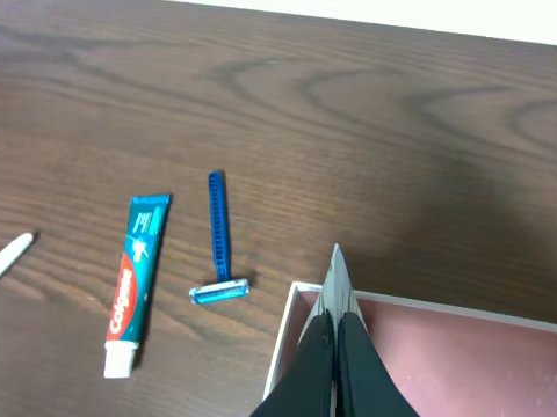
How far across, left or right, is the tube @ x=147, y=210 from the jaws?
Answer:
left: 16.1 centimetres
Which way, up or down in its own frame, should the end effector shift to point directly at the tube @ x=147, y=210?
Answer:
down
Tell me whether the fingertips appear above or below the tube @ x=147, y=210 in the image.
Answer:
below
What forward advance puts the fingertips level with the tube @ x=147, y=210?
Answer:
~21.8 centimetres
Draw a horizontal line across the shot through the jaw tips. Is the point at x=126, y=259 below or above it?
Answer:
above
